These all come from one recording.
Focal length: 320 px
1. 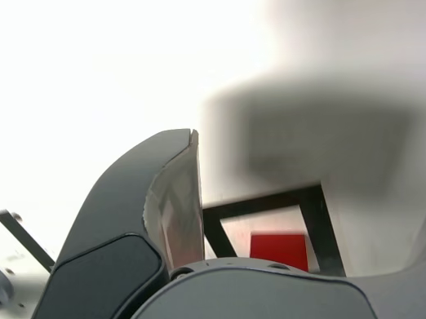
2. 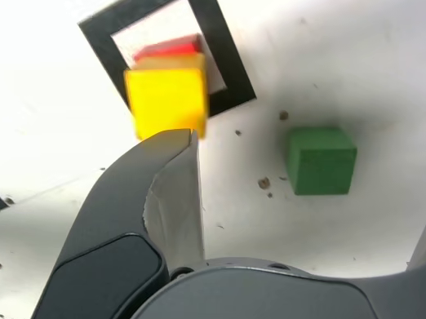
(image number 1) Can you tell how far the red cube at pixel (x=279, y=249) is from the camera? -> 241 mm
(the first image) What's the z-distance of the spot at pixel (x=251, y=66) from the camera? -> 181 mm
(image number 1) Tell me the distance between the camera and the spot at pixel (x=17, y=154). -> 243 mm
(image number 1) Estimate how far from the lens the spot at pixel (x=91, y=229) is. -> 75 mm
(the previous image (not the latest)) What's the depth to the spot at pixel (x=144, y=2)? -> 169 mm
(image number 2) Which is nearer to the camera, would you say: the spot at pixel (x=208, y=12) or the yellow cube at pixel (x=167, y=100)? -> the yellow cube at pixel (x=167, y=100)
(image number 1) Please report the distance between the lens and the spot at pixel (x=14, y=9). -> 180 mm
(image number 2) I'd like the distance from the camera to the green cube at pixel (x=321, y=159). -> 231 mm
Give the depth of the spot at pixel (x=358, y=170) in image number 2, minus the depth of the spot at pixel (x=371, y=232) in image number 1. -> 45 mm
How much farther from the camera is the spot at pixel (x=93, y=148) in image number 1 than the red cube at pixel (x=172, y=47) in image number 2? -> 30 mm
